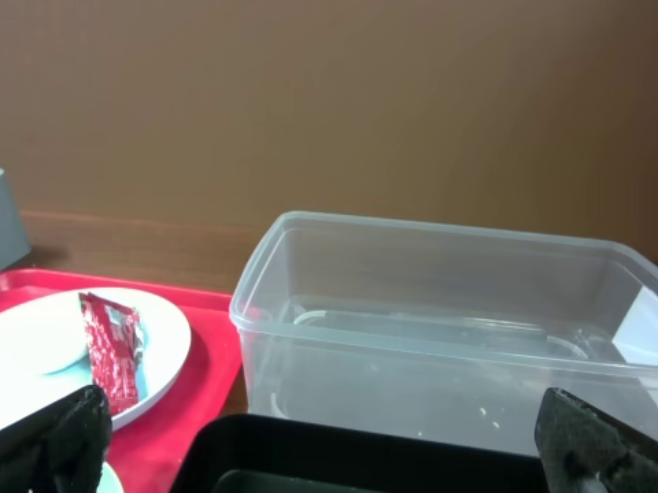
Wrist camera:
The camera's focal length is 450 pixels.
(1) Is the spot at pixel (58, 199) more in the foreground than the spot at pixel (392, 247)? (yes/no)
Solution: No.
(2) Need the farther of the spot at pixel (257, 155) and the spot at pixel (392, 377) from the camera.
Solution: That's the spot at pixel (257, 155).
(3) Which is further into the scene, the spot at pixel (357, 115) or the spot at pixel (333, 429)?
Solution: Looks like the spot at pixel (357, 115).
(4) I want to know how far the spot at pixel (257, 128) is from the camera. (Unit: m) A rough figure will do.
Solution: Approximately 0.57 meters.
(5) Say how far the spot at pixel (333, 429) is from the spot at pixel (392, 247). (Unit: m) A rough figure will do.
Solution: I get 0.19 meters.
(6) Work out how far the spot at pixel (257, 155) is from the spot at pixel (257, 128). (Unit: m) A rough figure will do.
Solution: Around 0.04 meters.
